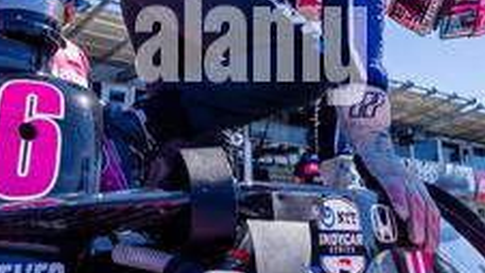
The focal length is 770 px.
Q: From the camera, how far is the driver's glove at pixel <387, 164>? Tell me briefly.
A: From the viewpoint of this photo, the driver's glove at pixel <387, 164> is 100.2 centimetres away.
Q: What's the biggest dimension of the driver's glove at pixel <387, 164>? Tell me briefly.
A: The estimate for the length of the driver's glove at pixel <387, 164> is 23.4 centimetres.
